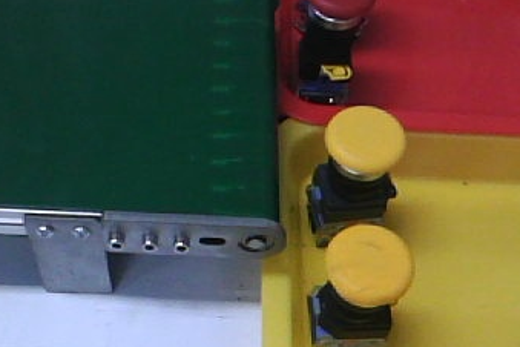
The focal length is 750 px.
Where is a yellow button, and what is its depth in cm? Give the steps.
Position in the image: (367, 260)
Endpoints: (337, 234), (400, 297)
Size in pixels = √((400 − 337)² + (297 − 234)²) = 89 px
Real size ≈ 3.7 cm
Depth = focal length × real size ÷ size in pixels = 750 × 3.7 ÷ 89 = 31.2 cm
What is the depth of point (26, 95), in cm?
35.4
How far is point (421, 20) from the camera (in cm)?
49.5
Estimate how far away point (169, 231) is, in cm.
33.1
